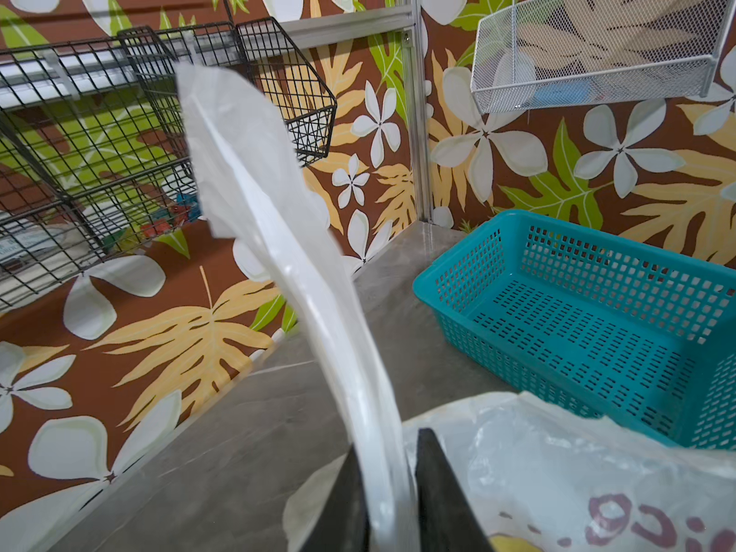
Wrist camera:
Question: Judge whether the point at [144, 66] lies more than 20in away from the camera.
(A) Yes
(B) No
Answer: B

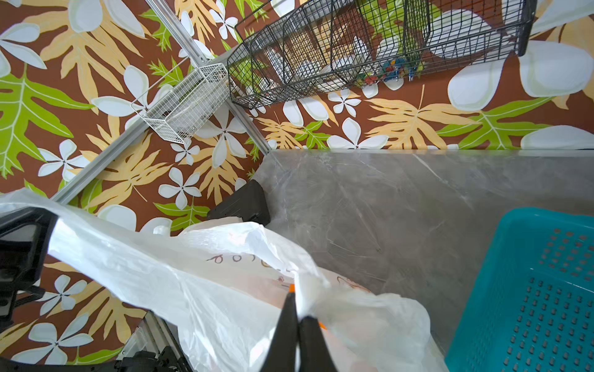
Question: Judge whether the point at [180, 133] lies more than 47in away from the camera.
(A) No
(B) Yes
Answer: A

